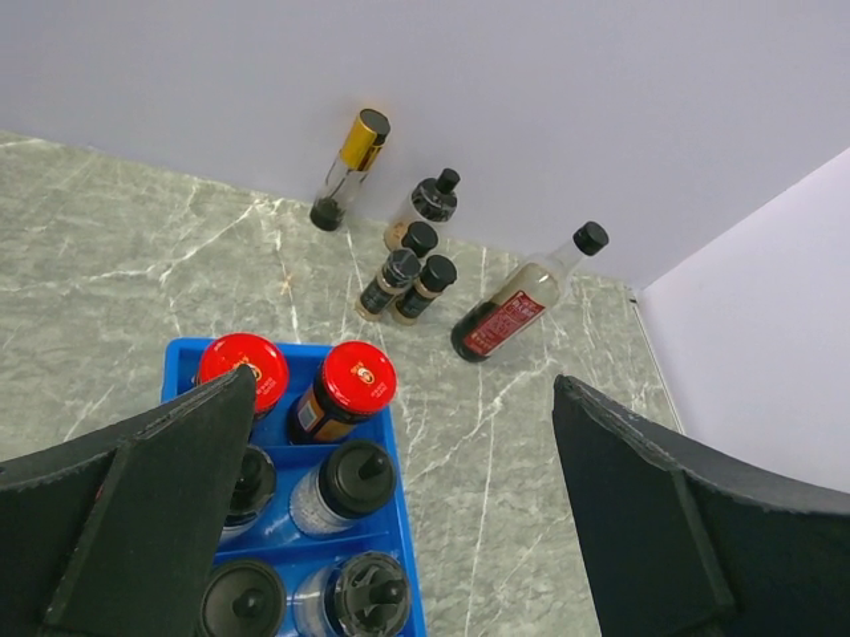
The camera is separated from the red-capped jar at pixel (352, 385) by 43.2 centimetres.
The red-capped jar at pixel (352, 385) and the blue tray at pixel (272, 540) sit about 16.9 centimetres from each other.
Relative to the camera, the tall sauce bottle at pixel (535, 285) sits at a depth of 57.8 centimetres.
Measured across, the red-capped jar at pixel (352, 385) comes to 5.7 centimetres.
